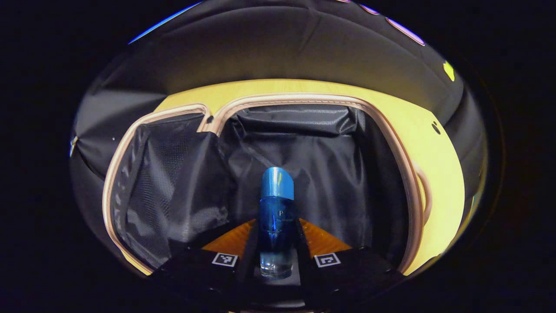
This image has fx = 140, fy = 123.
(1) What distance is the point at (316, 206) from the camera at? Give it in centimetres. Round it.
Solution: 17 centimetres.
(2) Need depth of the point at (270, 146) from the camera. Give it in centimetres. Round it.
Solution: 21 centimetres.
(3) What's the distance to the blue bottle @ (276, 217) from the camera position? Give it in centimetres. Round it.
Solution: 13 centimetres.
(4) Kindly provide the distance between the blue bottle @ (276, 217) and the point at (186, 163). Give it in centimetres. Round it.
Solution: 12 centimetres.
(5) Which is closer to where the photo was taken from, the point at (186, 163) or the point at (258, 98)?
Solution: The point at (186, 163).
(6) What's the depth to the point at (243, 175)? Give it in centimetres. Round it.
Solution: 19 centimetres.
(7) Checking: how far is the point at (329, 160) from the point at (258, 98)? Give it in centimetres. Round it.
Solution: 14 centimetres.
